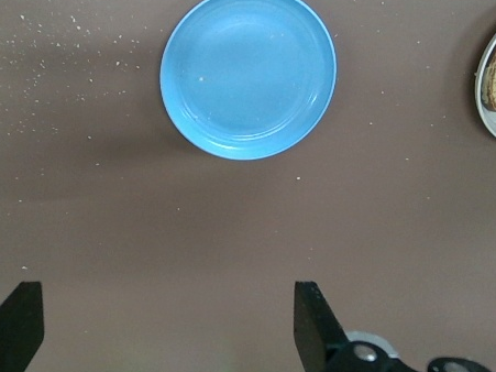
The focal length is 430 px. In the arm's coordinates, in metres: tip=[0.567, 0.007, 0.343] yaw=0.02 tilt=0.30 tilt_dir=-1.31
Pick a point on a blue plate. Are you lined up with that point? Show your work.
Blue plate: pixel (249, 72)
Going straight down, the gripper lands at: (164, 75)
Offset right in the image ≈ 0.098 m
Offset up in the image ≈ -0.005 m
Image right, in the arm's axes = (cos(yaw), sin(yaw)) = (cos(0.02), sin(0.02)) = (1.000, 0.020)
Image up, in the arm's axes = (-sin(yaw), cos(yaw)) = (-0.020, 1.000)
Move = offset right * image right + offset up * image up = 0.098 * (1.000, 0.020) + (-0.005) * (-0.020, 1.000) = (0.098, -0.003) m
Target = tip + move = (0.567, 0.007) + (0.098, -0.003) = (0.665, 0.004) m
Distance to move = sqrt(0.098^2 + (-0.003)^2) = 0.098 m
Lined up (within 0.02 m)? 0.098 >= 0.02, so no
